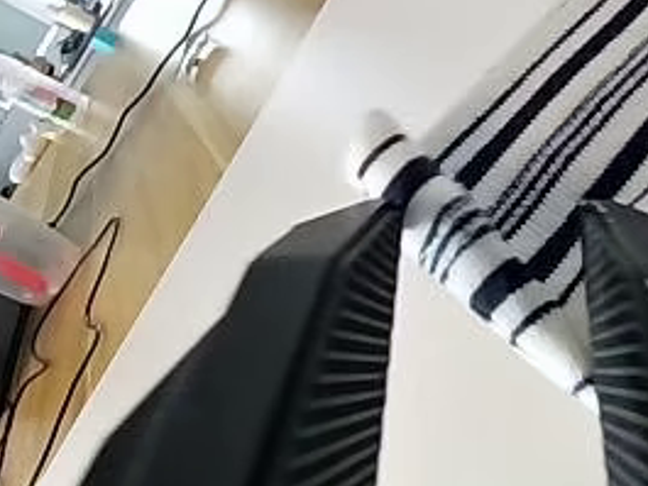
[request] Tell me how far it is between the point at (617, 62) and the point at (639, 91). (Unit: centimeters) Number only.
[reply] 1.2
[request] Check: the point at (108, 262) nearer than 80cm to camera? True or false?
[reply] true
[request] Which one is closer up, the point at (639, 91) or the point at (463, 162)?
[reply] point at (639, 91)
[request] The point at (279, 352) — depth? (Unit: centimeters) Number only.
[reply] 6.9
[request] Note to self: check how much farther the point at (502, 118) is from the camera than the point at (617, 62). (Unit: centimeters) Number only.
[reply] 2.7
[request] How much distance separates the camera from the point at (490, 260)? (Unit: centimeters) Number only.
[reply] 13.6
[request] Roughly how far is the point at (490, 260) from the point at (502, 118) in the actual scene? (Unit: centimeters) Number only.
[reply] 5.1
